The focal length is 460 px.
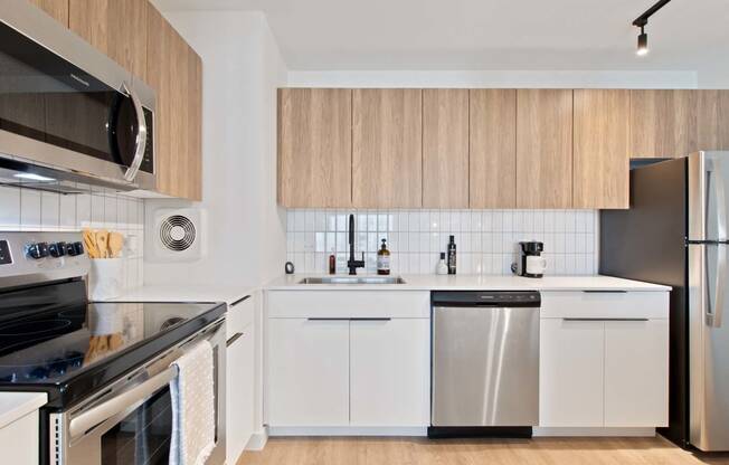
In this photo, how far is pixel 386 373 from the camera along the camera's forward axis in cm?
258

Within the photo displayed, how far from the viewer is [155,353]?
122cm

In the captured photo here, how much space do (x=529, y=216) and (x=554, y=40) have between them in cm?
117

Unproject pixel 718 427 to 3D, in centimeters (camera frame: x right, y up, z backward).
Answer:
(186, -103, -240)

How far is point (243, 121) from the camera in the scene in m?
2.48

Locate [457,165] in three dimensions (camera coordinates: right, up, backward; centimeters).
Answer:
(60, 43, -292)

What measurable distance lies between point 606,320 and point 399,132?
165 centimetres

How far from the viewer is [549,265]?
3.29 m

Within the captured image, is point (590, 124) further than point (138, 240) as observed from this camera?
Yes

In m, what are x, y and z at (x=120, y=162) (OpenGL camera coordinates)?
(-0.81, 0.23, -1.51)

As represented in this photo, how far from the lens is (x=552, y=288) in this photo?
258 centimetres

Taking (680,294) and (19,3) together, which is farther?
(680,294)

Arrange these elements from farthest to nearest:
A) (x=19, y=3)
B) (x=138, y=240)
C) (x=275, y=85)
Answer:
(x=275, y=85) > (x=138, y=240) > (x=19, y=3)

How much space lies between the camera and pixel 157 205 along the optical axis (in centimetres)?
243

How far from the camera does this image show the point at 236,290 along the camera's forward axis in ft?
7.43

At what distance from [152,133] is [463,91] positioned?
75.1 inches

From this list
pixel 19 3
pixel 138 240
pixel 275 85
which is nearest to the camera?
pixel 19 3

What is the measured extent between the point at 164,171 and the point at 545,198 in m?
2.23

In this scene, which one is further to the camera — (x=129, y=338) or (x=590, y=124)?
(x=590, y=124)

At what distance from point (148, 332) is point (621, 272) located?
9.56ft

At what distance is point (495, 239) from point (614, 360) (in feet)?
3.56

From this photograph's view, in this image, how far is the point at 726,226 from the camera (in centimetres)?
239

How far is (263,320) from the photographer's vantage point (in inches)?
100
